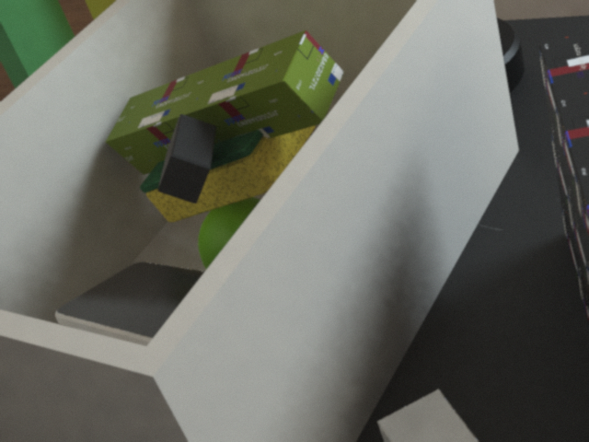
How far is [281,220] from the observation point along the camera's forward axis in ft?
1.54

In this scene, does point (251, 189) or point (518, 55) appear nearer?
point (251, 189)

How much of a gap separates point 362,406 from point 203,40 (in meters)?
0.36

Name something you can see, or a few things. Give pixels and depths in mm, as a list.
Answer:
- box [233, 99]: 608 mm

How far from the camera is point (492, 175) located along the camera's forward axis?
69.3 centimetres

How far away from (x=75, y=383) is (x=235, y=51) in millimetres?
406

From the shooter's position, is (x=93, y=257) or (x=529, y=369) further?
(x=93, y=257)

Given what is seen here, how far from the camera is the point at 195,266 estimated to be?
72.7cm

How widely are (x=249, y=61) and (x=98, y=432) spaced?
0.26 meters

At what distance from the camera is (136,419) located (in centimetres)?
44.0

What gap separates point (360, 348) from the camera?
0.55m

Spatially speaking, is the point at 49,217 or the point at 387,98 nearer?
the point at 387,98

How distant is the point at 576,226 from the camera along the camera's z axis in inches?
20.73

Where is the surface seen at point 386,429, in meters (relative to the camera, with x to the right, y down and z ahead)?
(0.049, 0.113, 0.526)

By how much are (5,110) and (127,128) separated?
9.0 cm

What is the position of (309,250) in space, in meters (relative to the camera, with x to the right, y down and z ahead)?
(0.008, 0.015, 0.495)

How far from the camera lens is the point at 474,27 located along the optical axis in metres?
0.64

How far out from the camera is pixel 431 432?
51.7 centimetres
